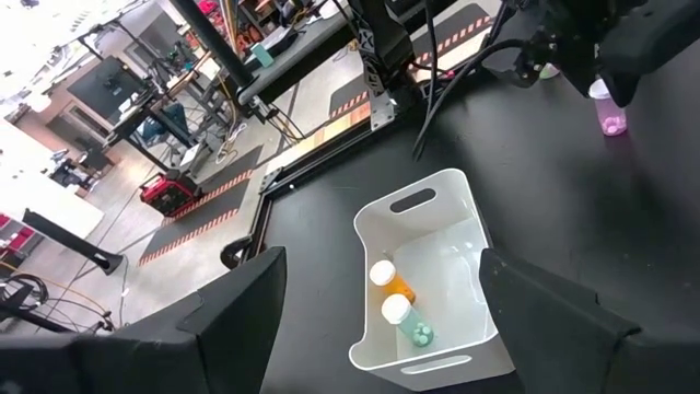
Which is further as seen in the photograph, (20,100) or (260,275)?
(20,100)

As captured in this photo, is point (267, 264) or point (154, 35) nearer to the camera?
point (267, 264)

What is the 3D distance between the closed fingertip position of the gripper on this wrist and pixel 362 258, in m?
0.389

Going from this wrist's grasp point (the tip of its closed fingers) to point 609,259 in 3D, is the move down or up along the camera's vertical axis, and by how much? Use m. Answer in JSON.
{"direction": "down", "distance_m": 0.034}

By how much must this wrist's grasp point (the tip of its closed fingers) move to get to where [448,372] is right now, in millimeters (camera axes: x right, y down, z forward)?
(69, 123, 182)

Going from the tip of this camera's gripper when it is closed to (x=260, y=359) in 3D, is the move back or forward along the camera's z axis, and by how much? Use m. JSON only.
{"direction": "back", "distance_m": 0.025}

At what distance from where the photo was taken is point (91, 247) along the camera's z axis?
140.87 inches

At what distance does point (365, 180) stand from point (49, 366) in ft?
1.904

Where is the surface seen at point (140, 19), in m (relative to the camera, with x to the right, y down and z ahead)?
(-2.437, -2.075, 4.013)

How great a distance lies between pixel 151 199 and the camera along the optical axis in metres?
3.489

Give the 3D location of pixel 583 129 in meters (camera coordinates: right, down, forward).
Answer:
(0.272, -0.083, 0.414)

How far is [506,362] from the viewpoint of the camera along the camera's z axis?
0.278m

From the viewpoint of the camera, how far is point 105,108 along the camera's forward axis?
11.945ft

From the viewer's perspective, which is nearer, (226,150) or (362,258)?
(362,258)

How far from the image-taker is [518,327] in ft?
0.280

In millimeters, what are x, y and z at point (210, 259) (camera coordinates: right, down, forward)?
(-1051, 438, 2601)

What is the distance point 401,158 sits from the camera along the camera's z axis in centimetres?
59.1

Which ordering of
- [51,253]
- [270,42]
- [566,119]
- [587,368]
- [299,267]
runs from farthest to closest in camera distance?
[51,253] → [270,42] → [299,267] → [566,119] → [587,368]

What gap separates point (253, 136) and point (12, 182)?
8.671 feet

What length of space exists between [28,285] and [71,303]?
0.555 metres

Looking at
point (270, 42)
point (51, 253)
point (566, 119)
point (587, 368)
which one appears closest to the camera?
point (587, 368)

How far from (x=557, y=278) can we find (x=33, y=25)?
5316 millimetres

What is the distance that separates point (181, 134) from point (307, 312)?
4.095 meters

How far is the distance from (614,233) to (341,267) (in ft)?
1.056

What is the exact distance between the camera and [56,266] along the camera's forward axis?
4.326m

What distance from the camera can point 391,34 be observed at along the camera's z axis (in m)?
0.552

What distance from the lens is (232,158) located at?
3.798m
